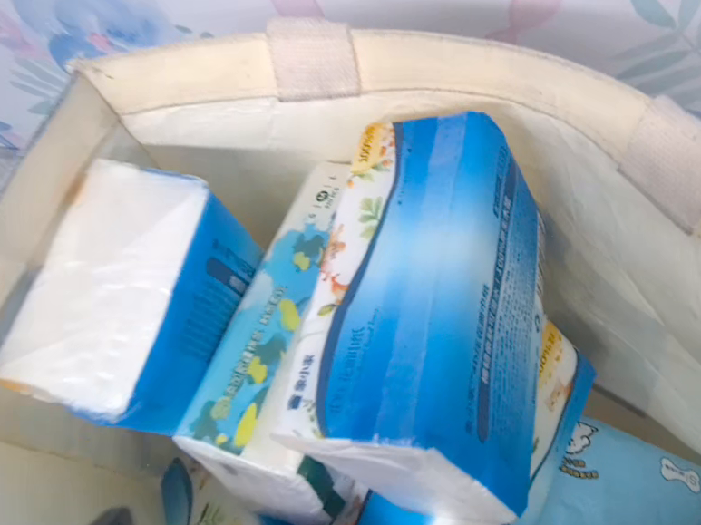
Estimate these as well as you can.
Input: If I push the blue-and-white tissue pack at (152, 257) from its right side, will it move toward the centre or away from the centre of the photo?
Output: Away from the centre.
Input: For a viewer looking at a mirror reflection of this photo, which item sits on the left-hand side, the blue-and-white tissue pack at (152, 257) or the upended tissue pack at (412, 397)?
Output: The upended tissue pack.
